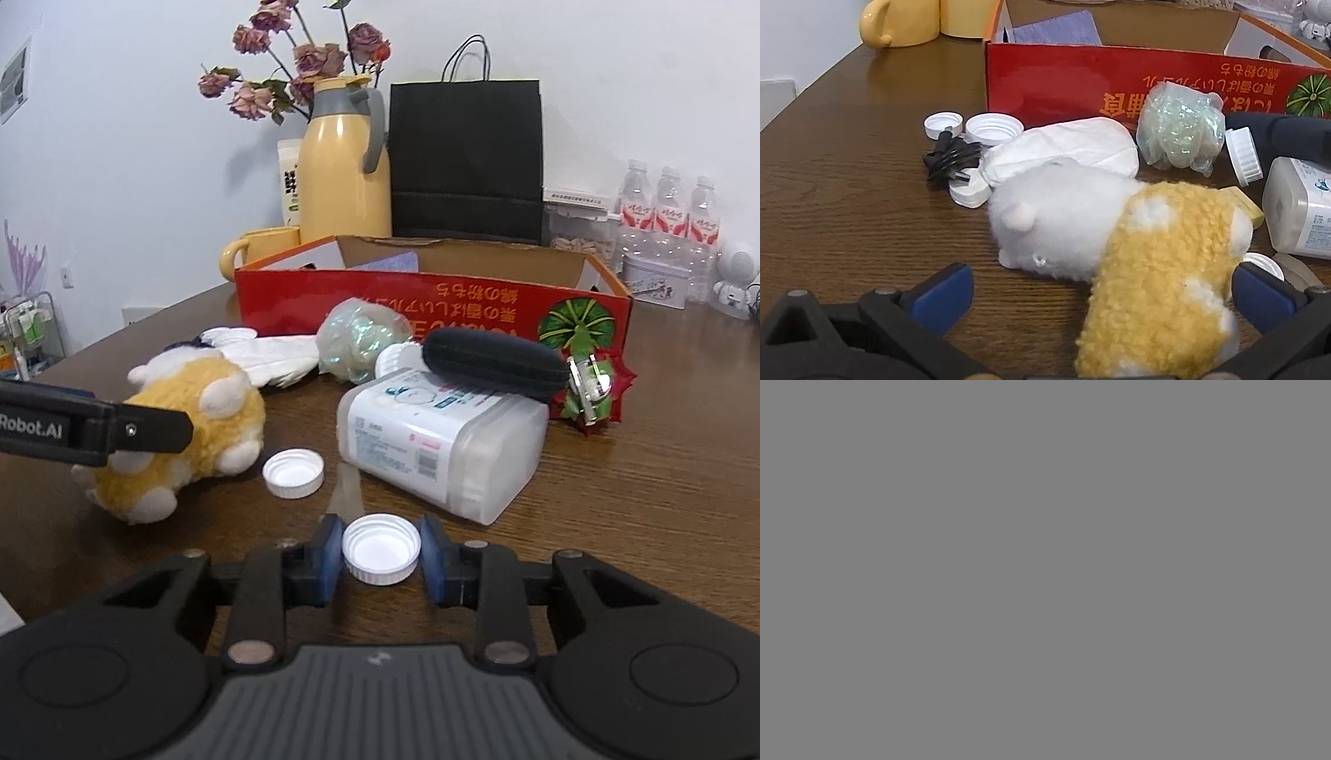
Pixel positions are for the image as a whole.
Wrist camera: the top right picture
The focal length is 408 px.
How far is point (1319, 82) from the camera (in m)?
0.331
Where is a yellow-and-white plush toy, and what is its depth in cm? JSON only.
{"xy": [1134, 254], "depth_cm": 14.4}
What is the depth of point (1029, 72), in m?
0.282
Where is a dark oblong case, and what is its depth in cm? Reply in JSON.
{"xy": [1324, 140], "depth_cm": 22.4}
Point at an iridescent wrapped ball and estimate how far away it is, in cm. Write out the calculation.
Pixel: (1180, 131)
Endpoints: (1139, 119), (1224, 141)
Apparent span = sqrt((1224 - 1139)^2 + (141 - 119)^2) = 88 px
True span ≈ 5.7 cm
Depth = focal length * true span / apparent span = 408 * 5.7 / 88 = 26.4 cm
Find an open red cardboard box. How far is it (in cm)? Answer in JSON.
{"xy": [1070, 79], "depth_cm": 29.0}
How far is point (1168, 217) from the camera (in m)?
0.154
